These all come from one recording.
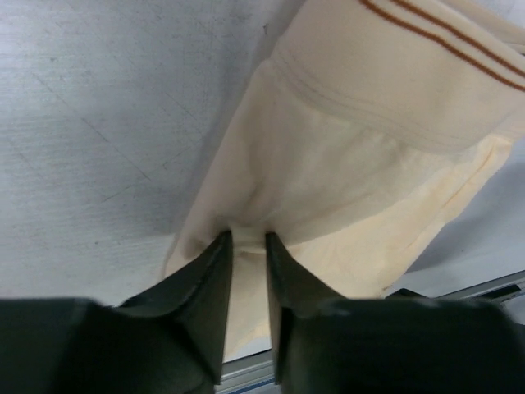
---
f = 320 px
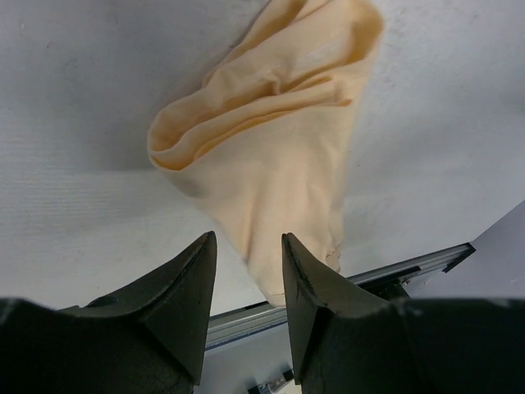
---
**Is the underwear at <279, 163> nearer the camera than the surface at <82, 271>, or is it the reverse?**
the underwear at <279, 163>

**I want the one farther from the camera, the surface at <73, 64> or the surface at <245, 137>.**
the surface at <245, 137>

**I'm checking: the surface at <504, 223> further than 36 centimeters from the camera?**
yes

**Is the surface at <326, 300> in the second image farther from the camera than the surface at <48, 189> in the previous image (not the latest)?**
no

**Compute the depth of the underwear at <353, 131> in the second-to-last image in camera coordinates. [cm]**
13.2 centimeters

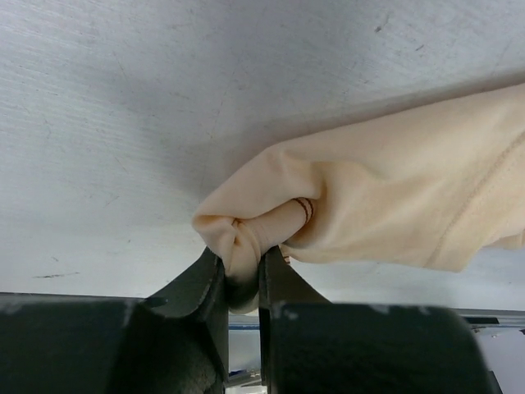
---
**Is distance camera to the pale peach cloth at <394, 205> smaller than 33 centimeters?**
yes

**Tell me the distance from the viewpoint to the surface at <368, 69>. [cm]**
9.4 centimeters

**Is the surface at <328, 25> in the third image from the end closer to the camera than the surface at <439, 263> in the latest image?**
yes

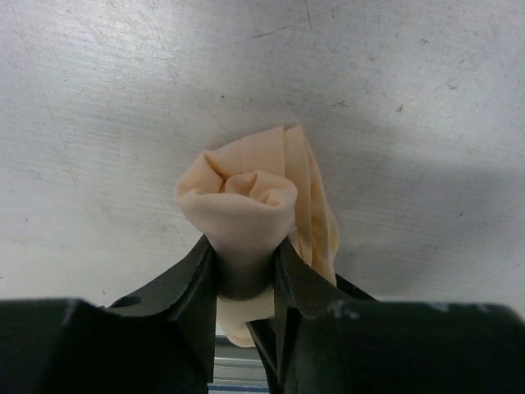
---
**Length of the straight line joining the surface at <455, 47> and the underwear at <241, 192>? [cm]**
9.3 centimeters

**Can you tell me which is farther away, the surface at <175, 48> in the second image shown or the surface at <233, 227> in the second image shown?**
the surface at <233, 227> in the second image shown

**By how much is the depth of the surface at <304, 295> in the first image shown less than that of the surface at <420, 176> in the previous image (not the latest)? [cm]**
5.0 centimeters

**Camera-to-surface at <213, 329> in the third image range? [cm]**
7.8 centimeters

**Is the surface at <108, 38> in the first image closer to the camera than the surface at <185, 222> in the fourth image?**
yes

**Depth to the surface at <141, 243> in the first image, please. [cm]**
14.4 centimeters

